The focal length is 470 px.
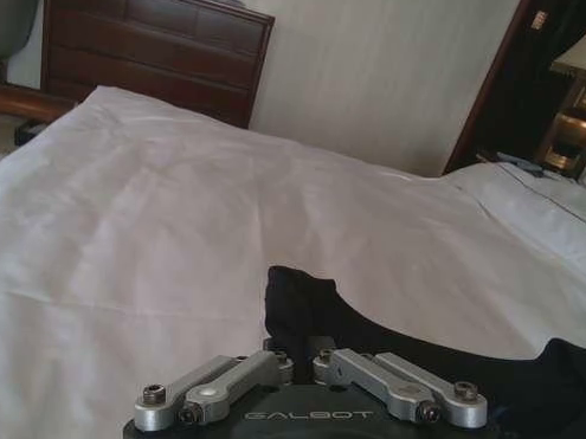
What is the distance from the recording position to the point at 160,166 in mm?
823

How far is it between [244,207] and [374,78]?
2717 mm

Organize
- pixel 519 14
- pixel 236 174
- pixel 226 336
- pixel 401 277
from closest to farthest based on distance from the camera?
pixel 226 336, pixel 401 277, pixel 236 174, pixel 519 14

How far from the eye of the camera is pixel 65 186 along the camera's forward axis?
2.215 feet

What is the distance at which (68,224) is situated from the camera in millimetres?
580

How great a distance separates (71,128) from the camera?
90.3 centimetres

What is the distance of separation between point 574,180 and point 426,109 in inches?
53.27

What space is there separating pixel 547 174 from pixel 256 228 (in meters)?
1.81

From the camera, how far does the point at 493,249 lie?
3.020 ft

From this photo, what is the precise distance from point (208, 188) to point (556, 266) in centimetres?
71.3

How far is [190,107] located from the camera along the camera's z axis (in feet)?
8.71

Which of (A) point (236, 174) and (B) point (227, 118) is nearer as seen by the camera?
(A) point (236, 174)

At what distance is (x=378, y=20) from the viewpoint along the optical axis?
3068mm

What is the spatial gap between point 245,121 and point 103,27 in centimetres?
88.9

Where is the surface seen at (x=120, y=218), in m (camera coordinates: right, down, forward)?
(-0.235, -0.001, 0.625)

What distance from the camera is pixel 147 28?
8.041 feet

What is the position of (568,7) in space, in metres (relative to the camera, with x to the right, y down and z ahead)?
(1.668, -1.283, 2.953)

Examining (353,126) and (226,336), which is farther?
(353,126)

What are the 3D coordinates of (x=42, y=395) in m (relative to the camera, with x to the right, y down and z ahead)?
(-0.192, 0.135, 0.341)

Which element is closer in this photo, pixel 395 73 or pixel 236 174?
pixel 236 174

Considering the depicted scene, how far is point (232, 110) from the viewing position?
2.69 meters

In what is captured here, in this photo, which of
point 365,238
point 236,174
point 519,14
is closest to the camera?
point 365,238

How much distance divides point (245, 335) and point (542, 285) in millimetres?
576
